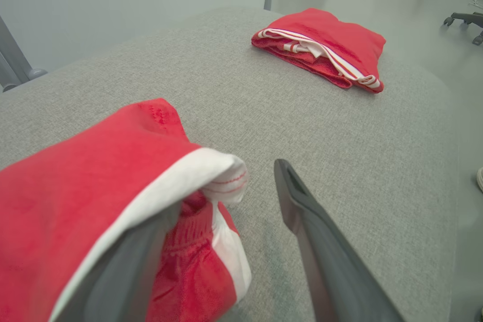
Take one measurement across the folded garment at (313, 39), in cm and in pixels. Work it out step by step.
Physical size: about 13.8 cm
Edges: (275, 21), (377, 69)
Size in pixels = sqrt((377 - 275)^2 + (69 - 21)^2) = 113 px
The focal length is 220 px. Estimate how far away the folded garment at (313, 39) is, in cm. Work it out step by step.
Distance from the camera = focal length * physical size / size in pixels = 220 * 13.8 / 113 = 26.9 cm
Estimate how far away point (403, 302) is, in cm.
13.5
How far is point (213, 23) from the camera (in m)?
0.339
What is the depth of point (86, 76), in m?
0.234
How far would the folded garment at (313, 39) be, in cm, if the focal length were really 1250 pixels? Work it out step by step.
Distance from the camera = focal length * physical size / size in pixels = 1250 * 13.8 / 113 = 152.7 cm
